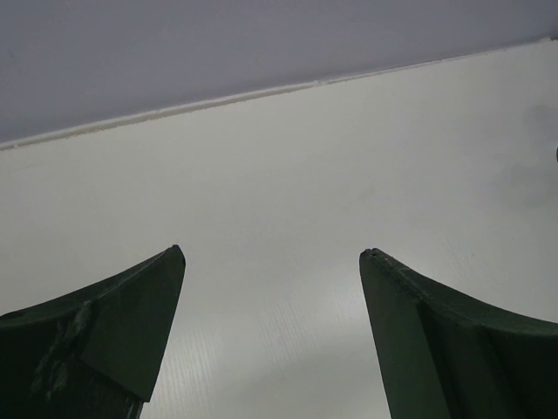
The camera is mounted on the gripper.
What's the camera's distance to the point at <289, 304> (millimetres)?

433mm

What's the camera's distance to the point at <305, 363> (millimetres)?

405mm

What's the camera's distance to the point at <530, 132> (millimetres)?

590mm

